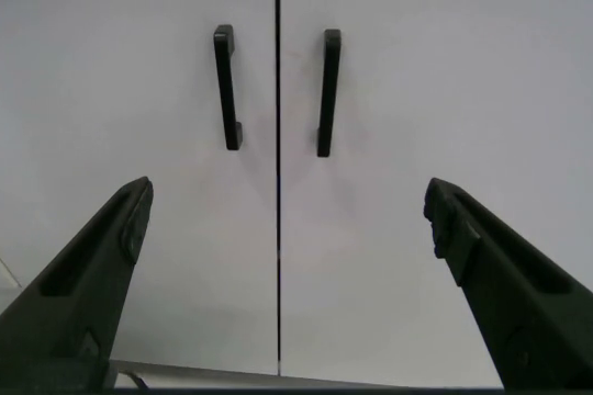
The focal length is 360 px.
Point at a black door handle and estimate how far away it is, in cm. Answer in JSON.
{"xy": [225, 31], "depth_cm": 23.1}
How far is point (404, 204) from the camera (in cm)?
32.9
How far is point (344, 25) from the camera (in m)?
0.240
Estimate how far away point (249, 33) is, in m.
0.243
